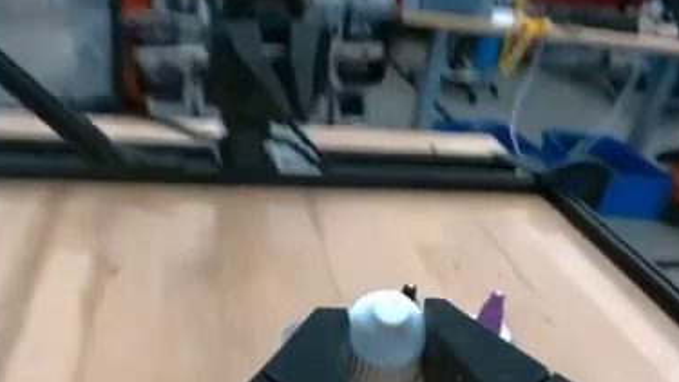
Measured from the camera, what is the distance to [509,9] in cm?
231.9

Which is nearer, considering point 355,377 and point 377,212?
point 355,377

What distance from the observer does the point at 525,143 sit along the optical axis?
2859 mm

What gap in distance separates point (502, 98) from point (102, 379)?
3.552 meters

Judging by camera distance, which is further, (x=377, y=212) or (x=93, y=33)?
(x=93, y=33)

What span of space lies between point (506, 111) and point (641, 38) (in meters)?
1.084

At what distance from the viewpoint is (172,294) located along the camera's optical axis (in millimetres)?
457

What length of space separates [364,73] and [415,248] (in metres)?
0.203

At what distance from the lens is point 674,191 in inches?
104.05

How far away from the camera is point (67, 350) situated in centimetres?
38.8

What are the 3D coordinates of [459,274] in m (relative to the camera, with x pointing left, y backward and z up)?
(-0.110, -0.540, -0.077)

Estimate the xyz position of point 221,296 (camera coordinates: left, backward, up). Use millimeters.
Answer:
(94, -463, -84)

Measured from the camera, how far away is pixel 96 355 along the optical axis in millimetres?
387

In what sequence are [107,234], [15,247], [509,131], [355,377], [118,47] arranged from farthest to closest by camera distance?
[509,131] → [118,47] → [107,234] → [15,247] → [355,377]

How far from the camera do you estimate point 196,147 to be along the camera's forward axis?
2.178 ft

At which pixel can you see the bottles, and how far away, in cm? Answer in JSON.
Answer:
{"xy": [382, 337], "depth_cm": 9.8}

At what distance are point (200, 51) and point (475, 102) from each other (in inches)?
131.04

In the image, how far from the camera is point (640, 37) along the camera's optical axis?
243.4 cm
